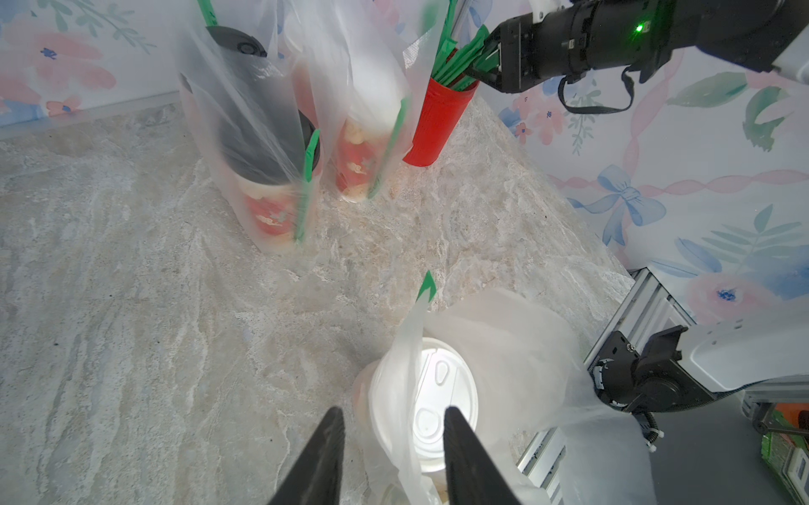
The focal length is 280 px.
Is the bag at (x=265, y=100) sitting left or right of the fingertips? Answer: Left
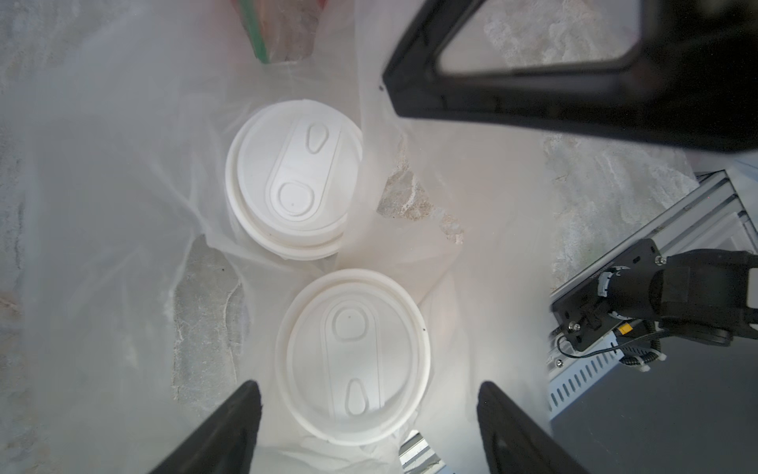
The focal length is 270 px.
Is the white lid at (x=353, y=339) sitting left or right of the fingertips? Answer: Left
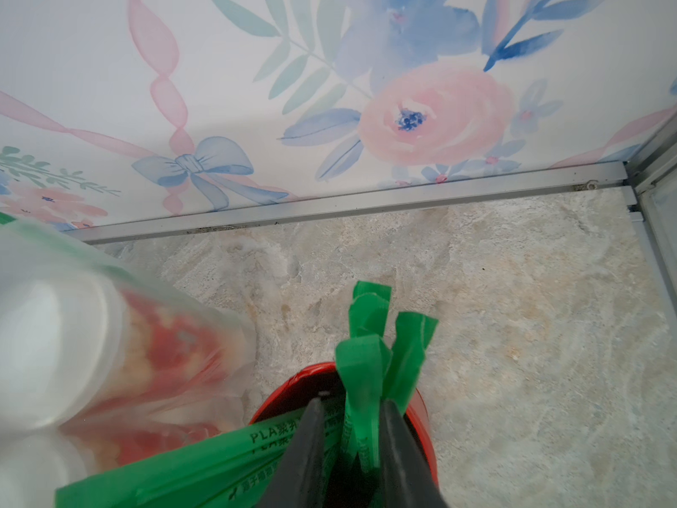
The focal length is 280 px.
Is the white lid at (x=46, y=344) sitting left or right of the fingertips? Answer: Left
